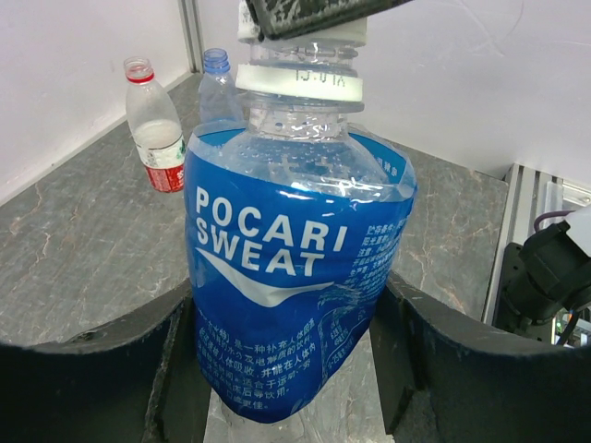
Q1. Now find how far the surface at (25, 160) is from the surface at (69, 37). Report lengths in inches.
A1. 8.4 inches

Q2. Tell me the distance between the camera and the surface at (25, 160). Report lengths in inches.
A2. 23.3 inches

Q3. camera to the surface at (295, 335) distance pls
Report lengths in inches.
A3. 3.4 inches

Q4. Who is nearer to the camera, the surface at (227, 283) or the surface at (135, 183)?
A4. the surface at (227, 283)

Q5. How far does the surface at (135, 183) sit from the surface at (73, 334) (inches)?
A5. 10.2 inches

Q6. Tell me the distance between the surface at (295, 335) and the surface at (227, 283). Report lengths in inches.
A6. 0.8 inches

